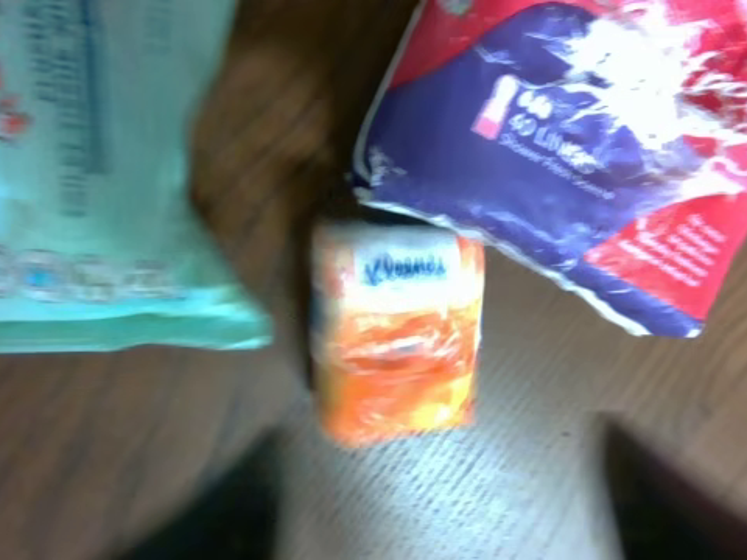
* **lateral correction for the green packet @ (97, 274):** left: 0.093 m
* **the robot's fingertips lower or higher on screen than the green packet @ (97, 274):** lower
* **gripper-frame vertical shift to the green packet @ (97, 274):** up: 0.014 m
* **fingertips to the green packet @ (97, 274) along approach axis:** 0.055 m
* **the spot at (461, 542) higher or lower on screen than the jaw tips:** lower
